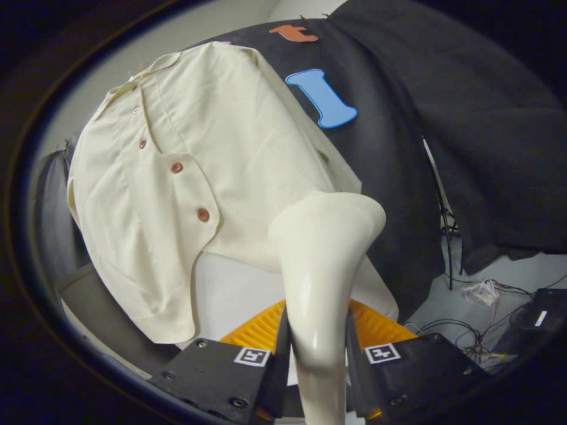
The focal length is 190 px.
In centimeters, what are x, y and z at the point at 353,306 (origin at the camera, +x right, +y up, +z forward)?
(4.6, -7.5, 11.2)

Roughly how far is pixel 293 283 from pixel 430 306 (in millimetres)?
1134

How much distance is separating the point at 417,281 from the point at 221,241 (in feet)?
3.001

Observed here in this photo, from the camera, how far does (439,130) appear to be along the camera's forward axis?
20.33 inches

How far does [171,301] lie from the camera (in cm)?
17.2

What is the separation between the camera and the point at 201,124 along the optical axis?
0.205m

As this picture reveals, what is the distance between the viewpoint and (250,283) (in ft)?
0.616

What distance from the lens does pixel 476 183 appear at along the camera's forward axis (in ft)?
1.625

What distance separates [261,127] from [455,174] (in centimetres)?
83.4

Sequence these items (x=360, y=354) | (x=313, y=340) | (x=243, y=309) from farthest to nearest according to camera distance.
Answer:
(x=243, y=309) → (x=313, y=340) → (x=360, y=354)

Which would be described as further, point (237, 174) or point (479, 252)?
point (479, 252)

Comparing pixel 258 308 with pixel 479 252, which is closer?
pixel 258 308

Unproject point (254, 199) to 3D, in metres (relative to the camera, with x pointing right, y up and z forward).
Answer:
(-0.030, 0.016, 0.196)

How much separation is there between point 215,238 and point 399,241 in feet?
2.227

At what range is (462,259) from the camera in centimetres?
72.1

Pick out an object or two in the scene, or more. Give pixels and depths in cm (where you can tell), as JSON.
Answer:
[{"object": "booth wall", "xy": [469, 118]}, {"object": "square coded marker", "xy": [251, 356], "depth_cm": 6.0}, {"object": "garment steamer", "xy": [320, 266], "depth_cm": 11.0}, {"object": "cream shirt", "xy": [184, 165], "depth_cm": 20.0}]

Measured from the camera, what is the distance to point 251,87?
0.208m

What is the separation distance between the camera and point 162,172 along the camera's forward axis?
0.634 ft
